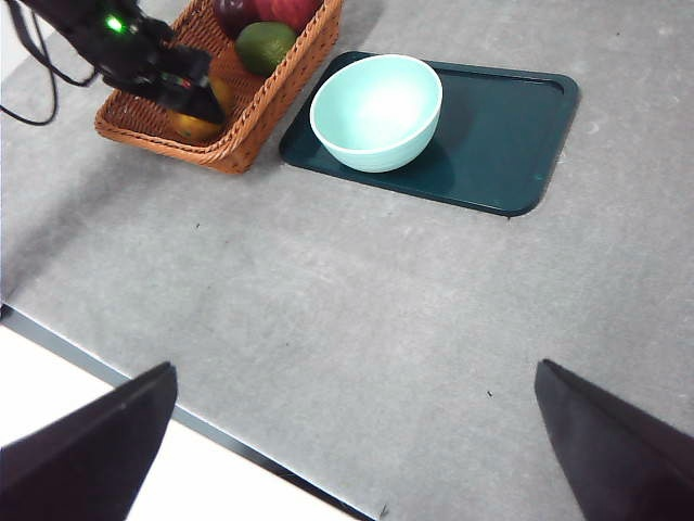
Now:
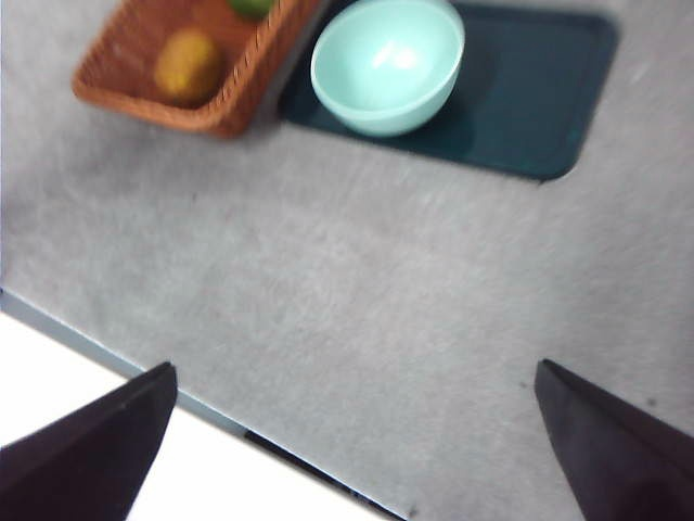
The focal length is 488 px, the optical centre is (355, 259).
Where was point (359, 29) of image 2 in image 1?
[353, 85]
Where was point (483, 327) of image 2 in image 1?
[454, 342]
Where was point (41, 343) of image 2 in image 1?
[41, 355]
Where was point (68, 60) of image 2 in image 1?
[92, 105]
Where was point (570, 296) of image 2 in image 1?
[534, 315]
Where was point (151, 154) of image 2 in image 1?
[160, 187]
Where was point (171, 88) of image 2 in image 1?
[185, 128]
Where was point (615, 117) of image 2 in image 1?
[574, 163]
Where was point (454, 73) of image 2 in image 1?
[435, 118]
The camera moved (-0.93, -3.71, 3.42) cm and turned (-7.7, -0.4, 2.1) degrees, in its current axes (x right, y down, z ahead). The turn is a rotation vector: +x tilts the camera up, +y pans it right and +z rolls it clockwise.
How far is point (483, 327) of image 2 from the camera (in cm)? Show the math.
Same point in image 1: (454, 342)
Lens distortion: small
Corrected for the turn = (454, 342) rotated by (7.7, 0.4, -2.1) degrees = (458, 272)
Disparity in y = 272 - 327 = -55 px
Pixels from centre = 272 - 259 = 13 px
Depth = (focal length * move down - pixels from centre * move ahead) / disparity = (488 * (-3.71) - 13 * 3.42) / (-55) = (-1810.48 - 44.46) / (-55) = -1854.94 / (-55) = 33.7 cm
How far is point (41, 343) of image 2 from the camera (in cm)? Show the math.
Same point in image 1: (41, 355)
Lens distortion: small
Corrected for the turn = (41, 355) rotated by (7.7, 0.4, -2.1) degrees = (54, 299)
Disparity in y = 299 - 343 = -44 px
Pixels from centre = 299 - 259 = 40 px
Depth = (focal length * move down - pixels from centre * move ahead) / disparity = (488 * (-3.71) - 40 * 3.42) / (-44) = (-1810.48 - 136.8) / (-44) = -1947.28 / (-44) = 44.3 cm
